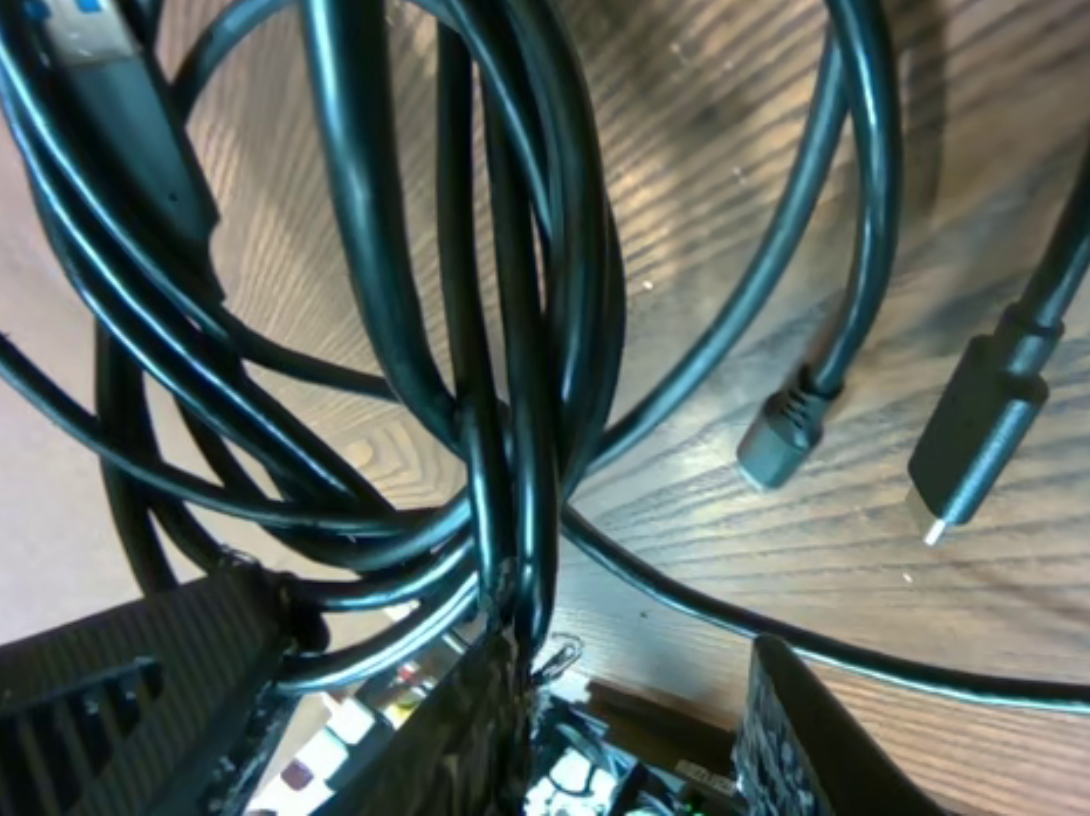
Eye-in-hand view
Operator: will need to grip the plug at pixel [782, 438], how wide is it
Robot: about 0.011 meters
